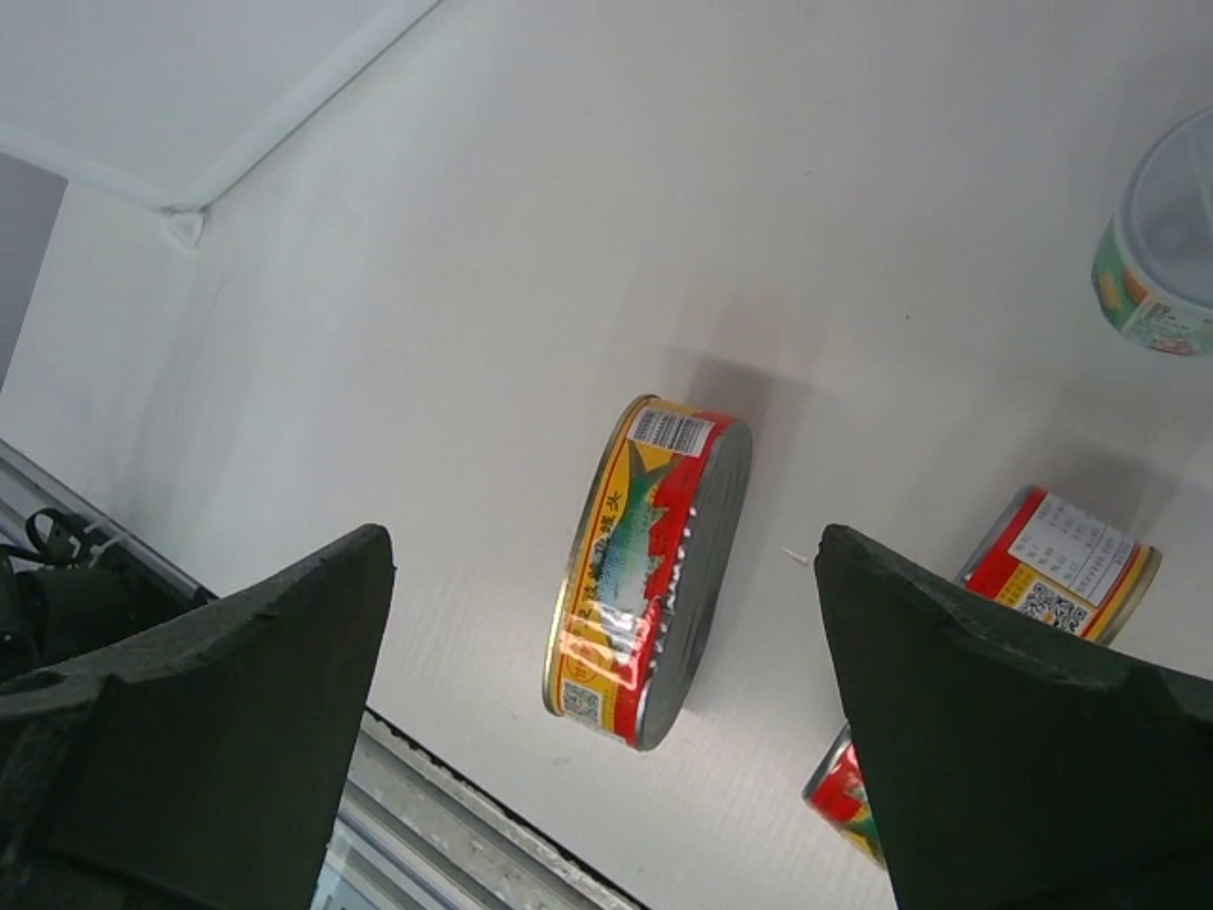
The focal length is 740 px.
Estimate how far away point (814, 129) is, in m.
0.342
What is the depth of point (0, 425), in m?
0.600
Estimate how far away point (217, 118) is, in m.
0.452
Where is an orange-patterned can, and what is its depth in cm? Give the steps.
Pixel: (668, 491)
Opposite edges: (603, 730), (687, 409)
Size in the image = √((687 - 603)² + (730 - 409)²) = 332 px
True size ≈ 13.2 cm
Depth = focal length × true size / size in the image = 740 × 13.2 / 332 = 29.4 cm
